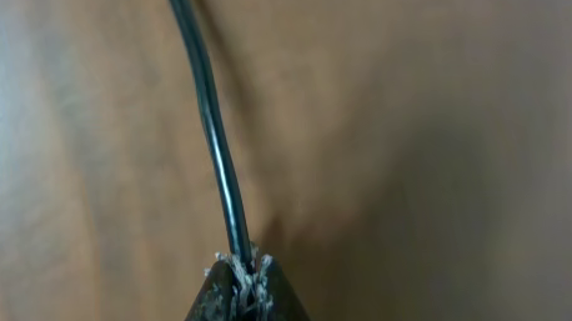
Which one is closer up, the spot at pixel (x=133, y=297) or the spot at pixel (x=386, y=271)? the spot at pixel (x=133, y=297)
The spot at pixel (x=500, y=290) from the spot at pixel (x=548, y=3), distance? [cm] approx. 10.3 centimetres
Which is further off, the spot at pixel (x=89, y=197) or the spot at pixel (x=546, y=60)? the spot at pixel (x=546, y=60)
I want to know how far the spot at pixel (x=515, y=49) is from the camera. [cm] approx. 14.8 centimetres
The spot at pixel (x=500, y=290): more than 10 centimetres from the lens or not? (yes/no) yes
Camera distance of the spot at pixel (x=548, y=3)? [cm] approx. 15.2 centimetres
